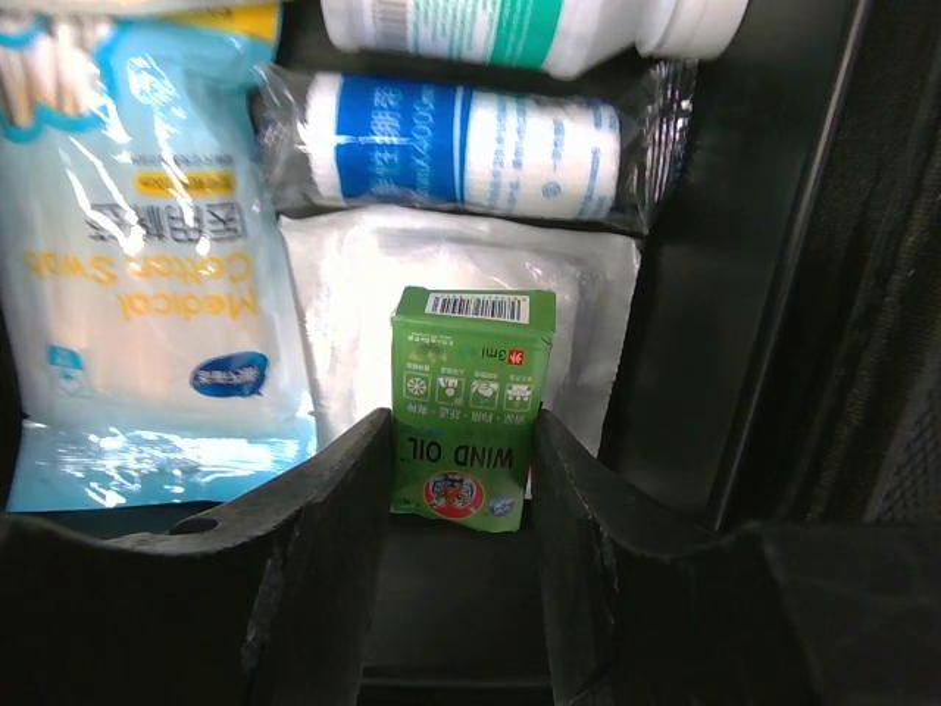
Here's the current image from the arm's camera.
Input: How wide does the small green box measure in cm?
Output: 3.3cm
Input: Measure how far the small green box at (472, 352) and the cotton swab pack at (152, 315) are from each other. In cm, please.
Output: 10.4cm
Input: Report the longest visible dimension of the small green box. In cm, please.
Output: 5.9cm
